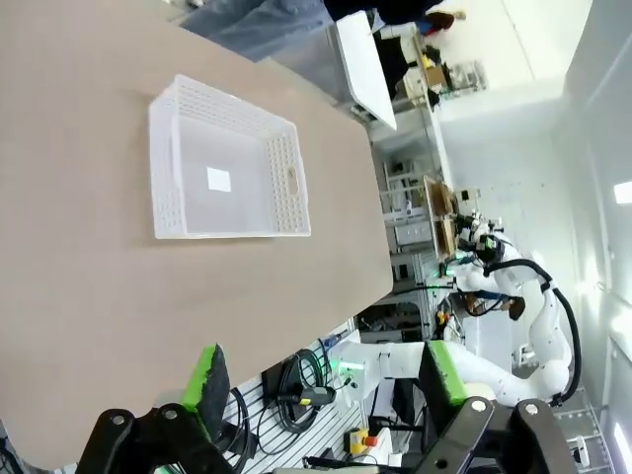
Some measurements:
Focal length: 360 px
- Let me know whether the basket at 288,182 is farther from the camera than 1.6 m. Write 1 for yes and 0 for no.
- 0
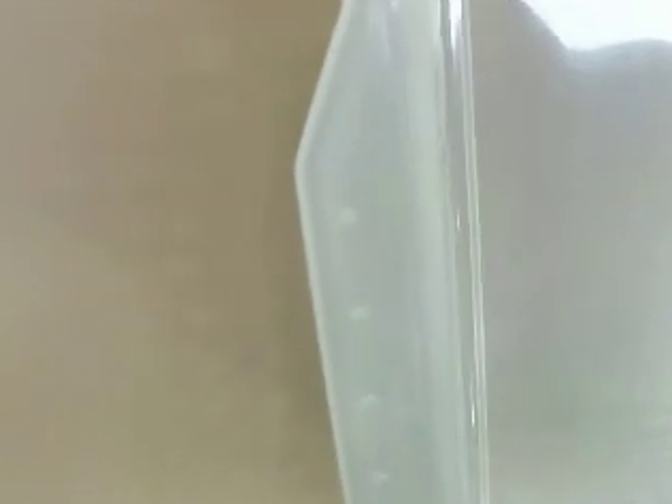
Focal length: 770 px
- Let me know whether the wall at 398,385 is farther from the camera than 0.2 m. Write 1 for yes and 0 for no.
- 0
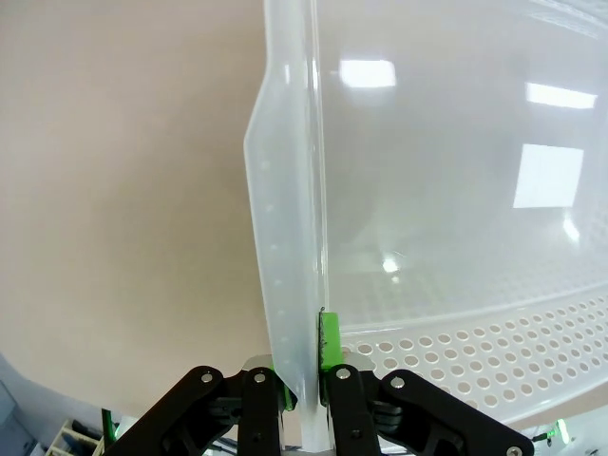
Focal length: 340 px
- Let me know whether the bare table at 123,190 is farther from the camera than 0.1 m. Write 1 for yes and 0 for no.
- 1
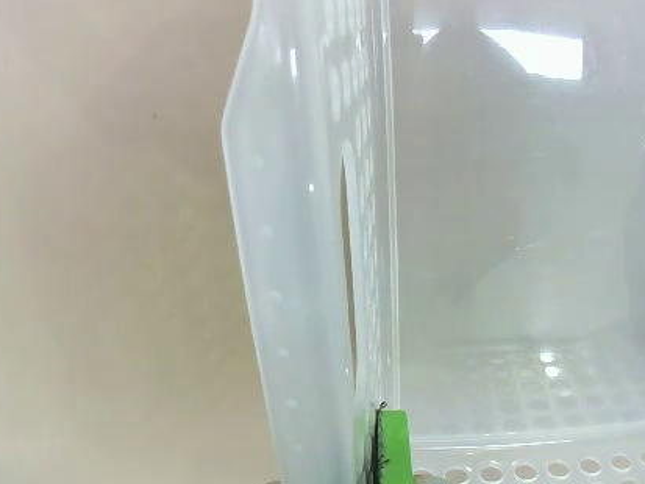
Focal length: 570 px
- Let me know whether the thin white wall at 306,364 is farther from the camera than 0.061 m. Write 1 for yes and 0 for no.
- 1
